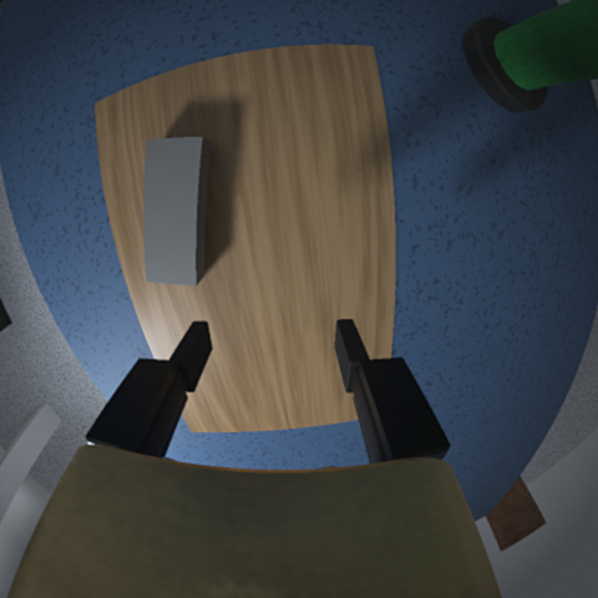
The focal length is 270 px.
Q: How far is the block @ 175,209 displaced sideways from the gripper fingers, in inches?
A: left by 2.4
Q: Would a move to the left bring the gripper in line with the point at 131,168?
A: yes
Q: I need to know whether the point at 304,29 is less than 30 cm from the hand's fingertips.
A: yes
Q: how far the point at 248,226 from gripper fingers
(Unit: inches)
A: 3.2
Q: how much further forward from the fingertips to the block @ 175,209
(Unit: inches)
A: 1.8
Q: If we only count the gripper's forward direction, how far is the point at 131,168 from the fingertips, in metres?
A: 0.064
